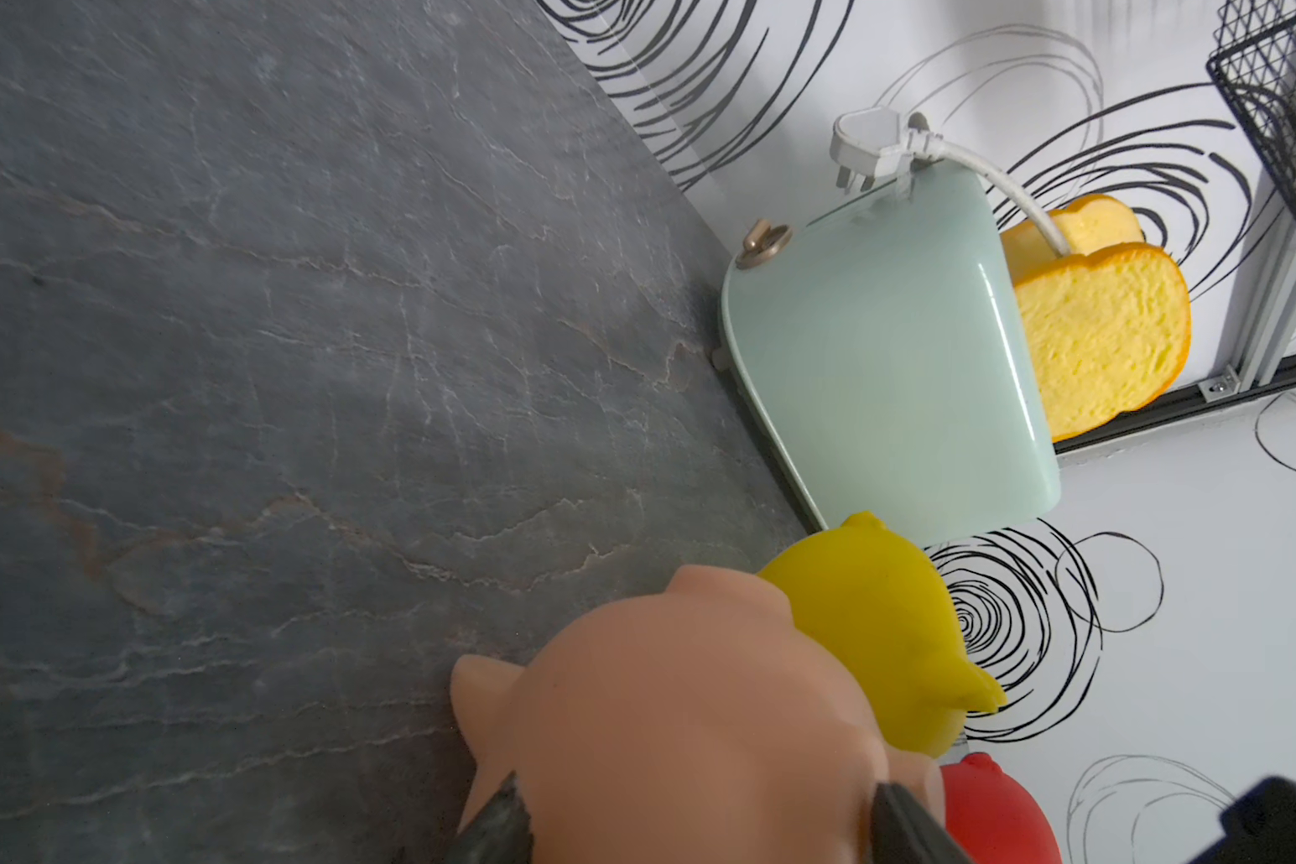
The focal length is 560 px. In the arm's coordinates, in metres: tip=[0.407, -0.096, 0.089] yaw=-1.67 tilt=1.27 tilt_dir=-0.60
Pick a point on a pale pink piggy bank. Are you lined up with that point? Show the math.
Pale pink piggy bank: at (698, 755)
Spot straight below the gripper: (696, 801)
Gap right in the picture ≈ -0.001 m
Gap up in the picture ≈ 0.007 m
Picture right, in the arm's axes = (cos(yaw), sin(yaw)) = (cos(-1.67), sin(-1.67)) = (-0.099, -0.995)
Picture up, in the arm's axes = (-sin(yaw), cos(yaw)) = (0.995, -0.099)
Move = gap right × picture right + gap up × picture up = -0.001 × (-0.099, -0.995) + 0.007 × (0.995, -0.099) = (0.007, 0.000) m
Goal = tip + move = (0.407, -0.096) + (0.007, 0.000) = (0.414, -0.096) m
Length of the move = √(0.007² + 0.000²) = 0.007 m
Lined up (within 0.02 m)? 0.007 < 0.02, so yes
